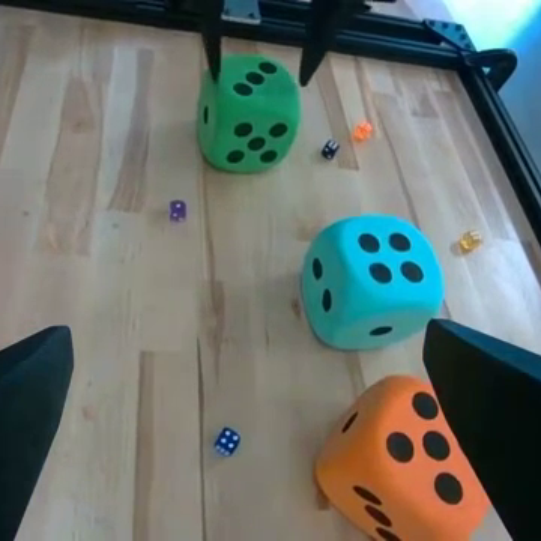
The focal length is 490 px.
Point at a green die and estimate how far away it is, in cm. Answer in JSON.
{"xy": [248, 107], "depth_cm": 41.5}
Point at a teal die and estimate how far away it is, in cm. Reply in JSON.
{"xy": [371, 268], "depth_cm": 34.3}
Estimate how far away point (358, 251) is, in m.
0.349
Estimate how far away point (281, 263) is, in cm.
42.9
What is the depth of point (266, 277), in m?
0.419
